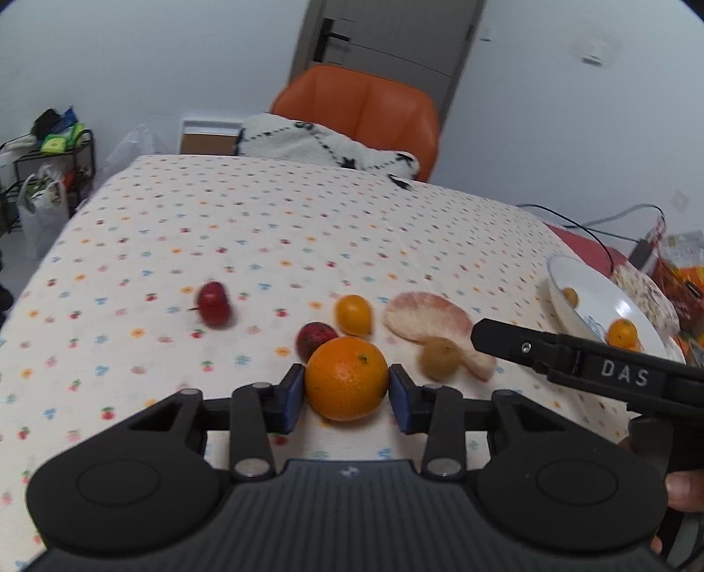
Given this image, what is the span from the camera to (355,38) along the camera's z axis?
123.2 centimetres

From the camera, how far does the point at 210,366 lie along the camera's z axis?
0.547ft

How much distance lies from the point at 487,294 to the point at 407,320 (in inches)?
4.88

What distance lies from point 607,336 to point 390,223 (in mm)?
287

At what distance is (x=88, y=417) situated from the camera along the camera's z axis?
0.12m

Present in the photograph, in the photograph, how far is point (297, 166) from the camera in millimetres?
437

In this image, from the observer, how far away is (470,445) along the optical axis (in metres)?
0.17

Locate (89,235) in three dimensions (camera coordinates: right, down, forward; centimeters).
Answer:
(-22.5, -5.1, 21.5)

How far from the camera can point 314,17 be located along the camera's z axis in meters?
1.11

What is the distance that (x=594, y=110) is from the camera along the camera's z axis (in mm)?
767

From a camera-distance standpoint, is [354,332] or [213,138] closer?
[354,332]

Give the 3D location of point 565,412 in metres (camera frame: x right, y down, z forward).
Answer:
(0.167, 0.092, 0.202)

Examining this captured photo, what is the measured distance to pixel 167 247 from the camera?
23.2 cm

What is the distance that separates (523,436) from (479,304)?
9.09 inches

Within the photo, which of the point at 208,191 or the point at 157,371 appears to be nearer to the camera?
the point at 157,371

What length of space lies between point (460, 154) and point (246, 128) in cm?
118.9

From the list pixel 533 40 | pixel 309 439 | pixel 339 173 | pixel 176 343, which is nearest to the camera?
pixel 309 439

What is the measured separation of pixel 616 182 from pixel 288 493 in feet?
3.88

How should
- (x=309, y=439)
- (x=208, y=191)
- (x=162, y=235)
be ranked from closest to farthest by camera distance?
(x=309, y=439)
(x=162, y=235)
(x=208, y=191)

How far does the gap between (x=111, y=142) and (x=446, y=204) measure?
1699 millimetres

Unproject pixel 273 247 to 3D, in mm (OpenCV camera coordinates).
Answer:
(-63, -39, 268)

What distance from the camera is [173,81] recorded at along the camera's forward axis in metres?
1.15

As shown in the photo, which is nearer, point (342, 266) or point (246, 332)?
point (246, 332)
